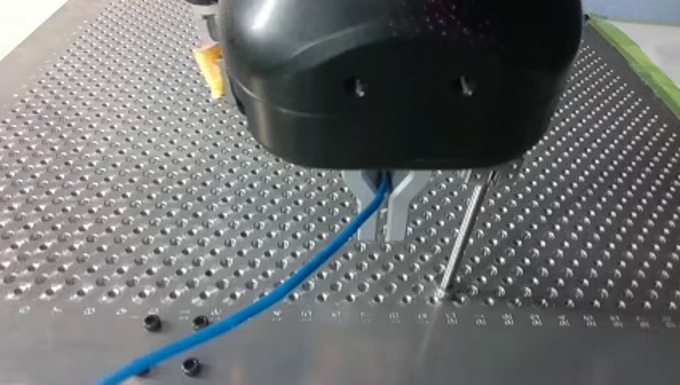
Query: Give the depth of pixel (71, 194) relative to the camera. Report lengths in cm. Return JSON.
Result: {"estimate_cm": 39.8}
Query: Give the depth of the thin post at (464, 236) relative to the camera. Report lengths in cm. Return JSON.
Result: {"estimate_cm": 31.6}
Query: Give the depth of pixel (305, 225) relative to the camera. Report lengths in cm. Return JSON.
Result: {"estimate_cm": 39.4}
Query: Give the depth of pixel (125, 81) relative to the camera. Report lengths in cm. Return JSON.
Result: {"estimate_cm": 54.0}
Query: Give the depth of pixel (371, 312) relative to the camera. Report lengths in cm. Return JSON.
Result: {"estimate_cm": 33.5}
Query: Give the depth of pixel (101, 241) relative to the camera. Report lengths in cm. Return JSON.
Result: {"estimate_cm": 36.1}
Query: I'd like the distance from the camera to pixel (635, 135). Report lengths in cm. Return JSON.
Result: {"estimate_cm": 54.7}
Query: Could you estimate how far pixel (186, 196) is from the camera in cm? Return JSON.
Result: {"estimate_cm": 40.8}
